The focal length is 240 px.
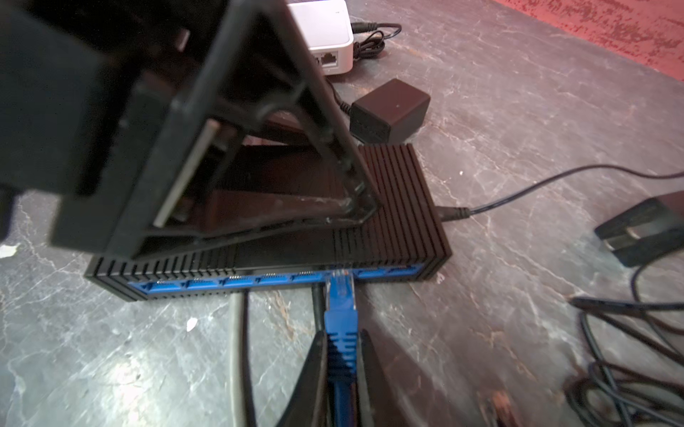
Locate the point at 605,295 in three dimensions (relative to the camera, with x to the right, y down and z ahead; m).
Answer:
(0.146, 0.045, 0.131)

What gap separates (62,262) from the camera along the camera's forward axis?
0.385ft

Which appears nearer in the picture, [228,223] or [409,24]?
[228,223]

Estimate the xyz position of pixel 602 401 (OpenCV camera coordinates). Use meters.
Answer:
(0.114, 0.079, 0.104)

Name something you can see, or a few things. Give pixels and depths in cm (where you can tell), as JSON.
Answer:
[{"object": "black power adapter", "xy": [388, 111], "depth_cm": 16.0}, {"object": "white router", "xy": [329, 41], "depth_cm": 19.5}, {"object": "switch", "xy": [391, 207], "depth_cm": 11.0}, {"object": "plug", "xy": [341, 296], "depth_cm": 9.8}, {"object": "grey cable", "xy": [236, 352]}]

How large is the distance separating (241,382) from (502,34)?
43.8 cm

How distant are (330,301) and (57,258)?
0.14m

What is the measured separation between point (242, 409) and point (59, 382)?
72 millimetres

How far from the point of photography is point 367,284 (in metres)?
0.12

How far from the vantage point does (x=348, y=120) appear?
0.19 metres

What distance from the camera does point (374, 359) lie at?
75 mm

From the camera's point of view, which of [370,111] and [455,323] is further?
[370,111]

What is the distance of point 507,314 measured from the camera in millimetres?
121

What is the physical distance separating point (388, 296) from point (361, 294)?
1.4 cm

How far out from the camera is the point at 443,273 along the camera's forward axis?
0.13 m

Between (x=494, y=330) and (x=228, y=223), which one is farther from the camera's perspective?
(x=494, y=330)

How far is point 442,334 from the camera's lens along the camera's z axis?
0.11 meters

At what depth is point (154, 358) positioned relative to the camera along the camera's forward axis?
0.326ft
